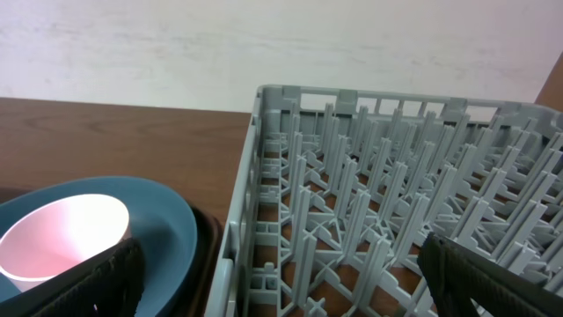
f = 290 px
Query: What's the left-right separation from the fingertips to the cup?
Result: Approximately 162mm left.
Query: How far away along the pointing direction is the plate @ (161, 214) from the gripper fingertips?
Result: The plate is 177mm ahead.
Query: Project the fingertip-to-cup vector onto the approach axis: how long is it?
Result: Around 106mm forward.
Query: How far left or right of the fingertips is the plate?
Result: 126mm left, more or less.
